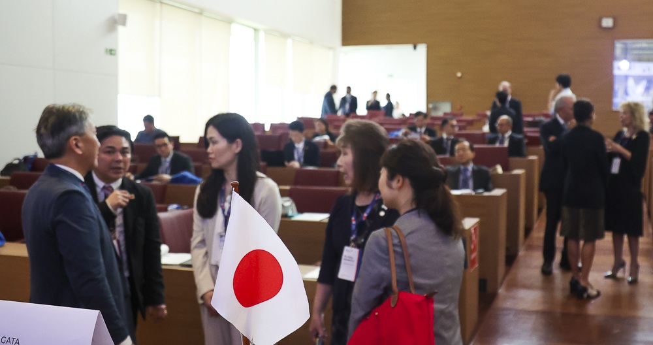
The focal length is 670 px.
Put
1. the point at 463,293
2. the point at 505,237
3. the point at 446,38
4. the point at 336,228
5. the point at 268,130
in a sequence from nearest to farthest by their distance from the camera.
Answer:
the point at 336,228
the point at 463,293
the point at 505,237
the point at 268,130
the point at 446,38

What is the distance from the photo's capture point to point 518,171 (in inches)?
262

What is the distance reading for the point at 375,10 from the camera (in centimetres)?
1941

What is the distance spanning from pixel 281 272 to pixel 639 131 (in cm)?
454

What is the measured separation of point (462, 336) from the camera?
12.9ft

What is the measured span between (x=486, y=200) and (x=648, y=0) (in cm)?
1425

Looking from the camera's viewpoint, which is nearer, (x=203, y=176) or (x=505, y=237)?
(x=505, y=237)

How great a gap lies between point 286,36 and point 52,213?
16266 millimetres

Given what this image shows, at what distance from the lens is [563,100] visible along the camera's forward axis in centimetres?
591

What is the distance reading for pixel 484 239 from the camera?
528 cm

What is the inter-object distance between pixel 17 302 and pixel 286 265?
485mm

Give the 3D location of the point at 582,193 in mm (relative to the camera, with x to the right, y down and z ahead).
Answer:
(1830, 152, 4816)

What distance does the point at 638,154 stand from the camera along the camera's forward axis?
508 centimetres

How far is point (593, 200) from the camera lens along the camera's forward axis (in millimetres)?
4793

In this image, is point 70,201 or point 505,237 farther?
point 505,237

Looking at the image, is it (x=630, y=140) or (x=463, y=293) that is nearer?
(x=463, y=293)

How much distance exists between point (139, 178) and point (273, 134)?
10.9 feet

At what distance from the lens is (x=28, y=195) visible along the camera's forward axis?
77.9 inches

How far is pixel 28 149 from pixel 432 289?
8.73 meters

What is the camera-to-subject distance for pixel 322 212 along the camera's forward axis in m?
5.19

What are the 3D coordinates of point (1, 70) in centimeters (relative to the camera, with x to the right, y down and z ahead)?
(-432, -135, 897)

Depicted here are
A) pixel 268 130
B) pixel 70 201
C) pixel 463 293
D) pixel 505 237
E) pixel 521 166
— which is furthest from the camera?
pixel 268 130

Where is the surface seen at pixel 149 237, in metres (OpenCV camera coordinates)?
(-0.67, 0.25, 2.56)
